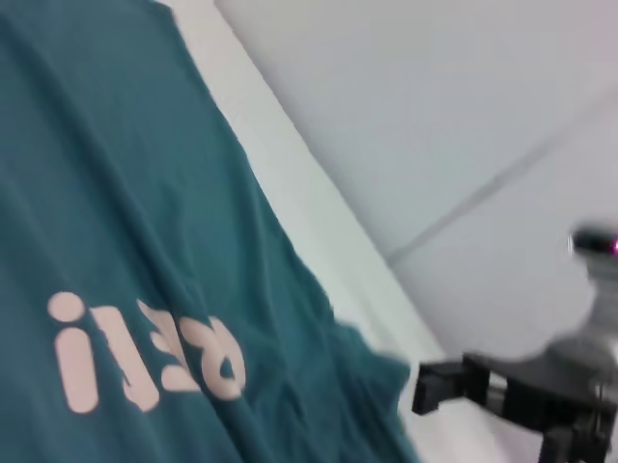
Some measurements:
Query: Please tell me whether pixel column 271, row 289 or pixel column 589, row 290 is farther from the camera.
Result: pixel column 589, row 290
Query: Give the depth of pixel column 191, row 127 relative to the camera.
Result: 54.0 centimetres
Query: Camera-to-pixel column 303, row 65 range?
Result: 98.5 centimetres
